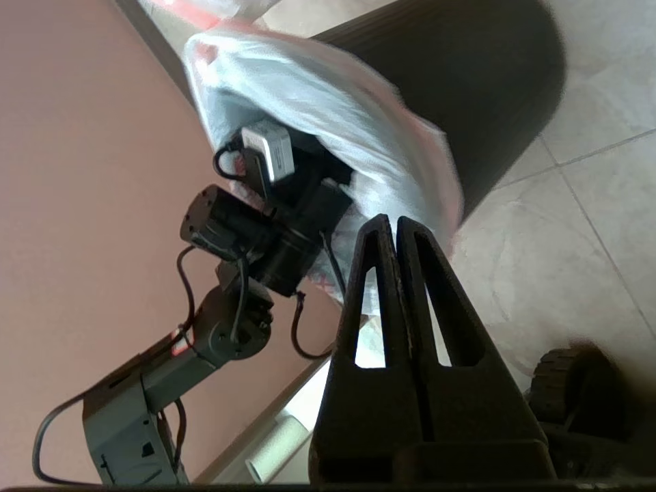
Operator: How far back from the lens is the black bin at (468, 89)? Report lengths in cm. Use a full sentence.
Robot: Seen from the camera, the black bin at (468, 89) lies at a depth of 34.9 cm.
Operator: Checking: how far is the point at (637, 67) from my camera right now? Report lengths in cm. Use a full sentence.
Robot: Looking through the camera, the point at (637, 67) is about 38.0 cm away.
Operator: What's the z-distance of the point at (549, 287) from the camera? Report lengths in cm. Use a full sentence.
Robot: The range from the camera to the point at (549, 287) is 58.8 cm.
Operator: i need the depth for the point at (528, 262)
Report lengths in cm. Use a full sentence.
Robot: Measured from the camera, the point at (528, 262) is 58.7 cm away.
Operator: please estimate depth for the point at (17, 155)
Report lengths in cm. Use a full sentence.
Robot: The distance between the lens and the point at (17, 155) is 81.1 cm.
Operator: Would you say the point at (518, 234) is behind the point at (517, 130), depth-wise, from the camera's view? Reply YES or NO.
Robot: YES.
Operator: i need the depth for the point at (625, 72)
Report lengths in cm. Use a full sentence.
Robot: The distance between the camera and the point at (625, 72) comes out to 38.8 cm.
